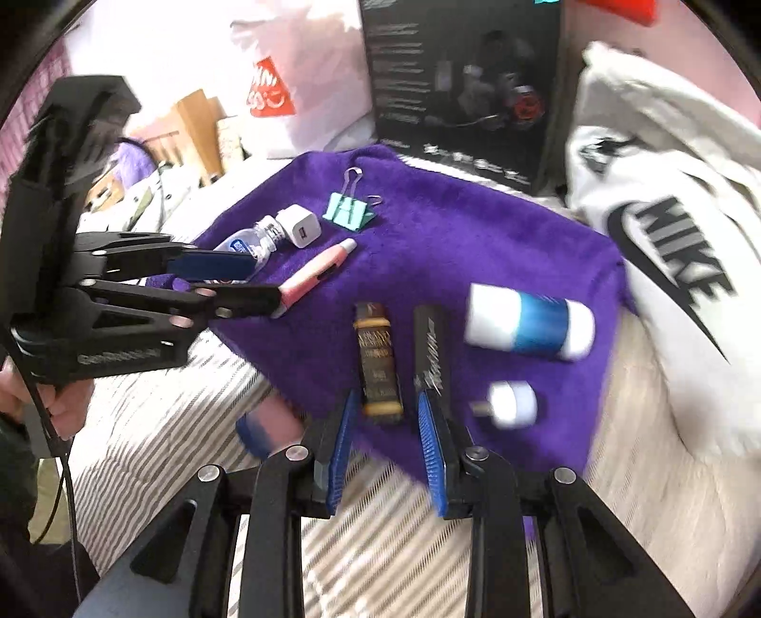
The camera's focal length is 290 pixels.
To grasp the brown lighter seen at (374, 327), what opening width is needed?
0.8 inches
Can you estimate how far the brown lighter seen at (374, 327) is from the purple towel seen at (442, 235)?
A: 8.8 inches
B: 4.2 inches
C: 2.0 inches
D: 18.4 inches
B
Which one is less deep in the scene, the brown lighter seen at (374, 327) or the purple towel seen at (442, 235)?
A: the brown lighter
B: the purple towel
A
